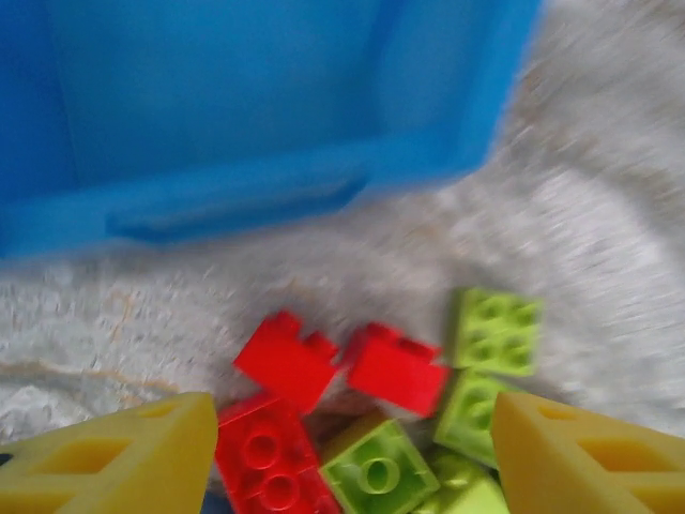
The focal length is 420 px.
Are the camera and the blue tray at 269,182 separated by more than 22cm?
no
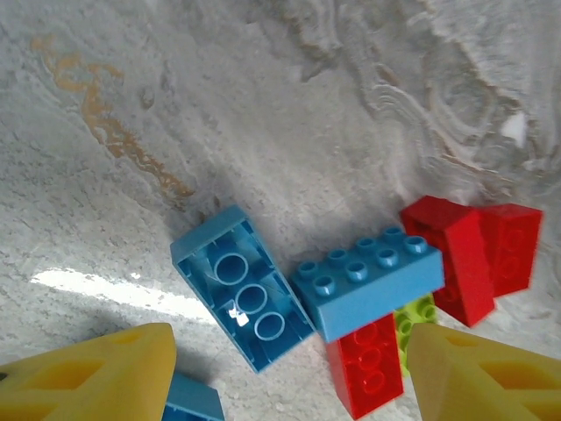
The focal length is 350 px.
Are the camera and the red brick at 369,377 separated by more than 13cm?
yes
